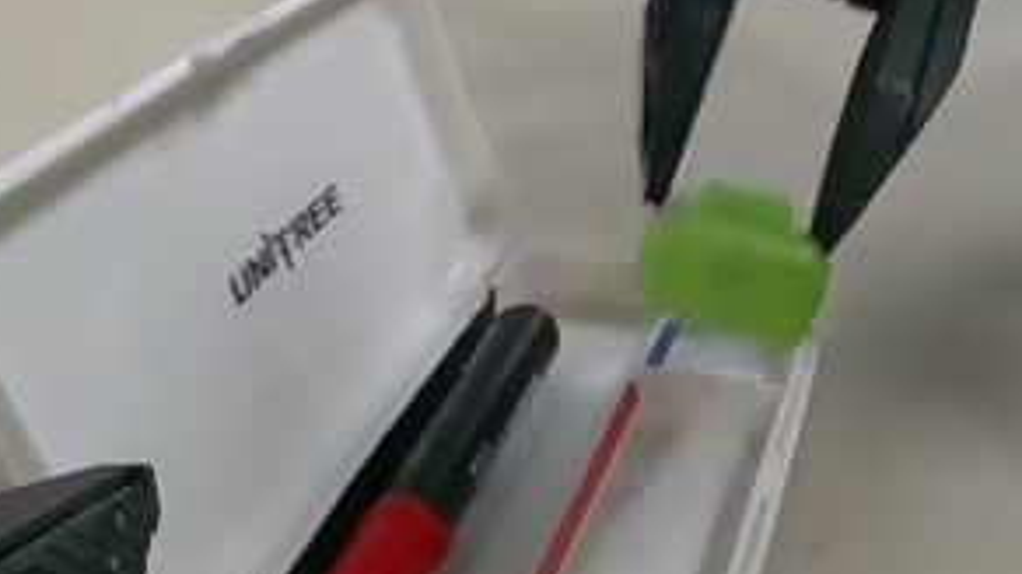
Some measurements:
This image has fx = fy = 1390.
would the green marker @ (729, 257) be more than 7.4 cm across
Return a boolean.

False

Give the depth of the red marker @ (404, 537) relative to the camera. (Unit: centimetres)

23.9 cm

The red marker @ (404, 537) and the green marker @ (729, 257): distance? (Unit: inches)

2.9 in

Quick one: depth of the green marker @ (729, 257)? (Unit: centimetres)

23.2 cm

